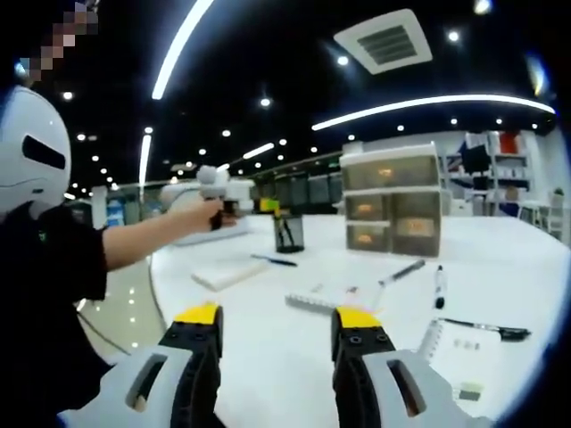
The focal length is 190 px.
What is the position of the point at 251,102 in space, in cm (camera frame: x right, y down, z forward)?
(-53.2, -219.5, 297.8)

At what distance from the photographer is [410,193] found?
0.304m

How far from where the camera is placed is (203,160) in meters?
5.274

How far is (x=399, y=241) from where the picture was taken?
13.21 inches

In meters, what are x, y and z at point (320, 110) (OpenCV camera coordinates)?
(0.846, -2.300, 3.386)

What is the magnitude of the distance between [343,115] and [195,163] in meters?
4.470

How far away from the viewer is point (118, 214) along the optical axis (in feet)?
14.668

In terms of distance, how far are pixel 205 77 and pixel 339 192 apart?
4516 millimetres

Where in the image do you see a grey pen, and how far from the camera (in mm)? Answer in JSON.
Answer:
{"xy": [401, 272], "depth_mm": 264}

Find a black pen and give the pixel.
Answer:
[514,334]

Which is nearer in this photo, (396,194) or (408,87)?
(396,194)

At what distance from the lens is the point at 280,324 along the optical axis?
195 millimetres

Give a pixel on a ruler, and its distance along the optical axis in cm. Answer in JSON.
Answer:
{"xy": [312, 303], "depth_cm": 21.6}

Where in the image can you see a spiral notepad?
(462, 343)

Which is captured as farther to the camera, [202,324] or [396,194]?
[396,194]

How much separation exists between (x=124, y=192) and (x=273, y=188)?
4968mm

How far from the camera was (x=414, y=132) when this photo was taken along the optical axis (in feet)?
12.707

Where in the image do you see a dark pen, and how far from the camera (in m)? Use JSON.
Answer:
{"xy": [272, 260], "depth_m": 0.430}

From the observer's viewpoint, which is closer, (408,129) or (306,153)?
(408,129)

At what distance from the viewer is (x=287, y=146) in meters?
5.380

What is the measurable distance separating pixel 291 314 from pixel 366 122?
16.229ft

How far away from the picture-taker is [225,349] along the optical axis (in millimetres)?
153

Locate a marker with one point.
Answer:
[437,287]
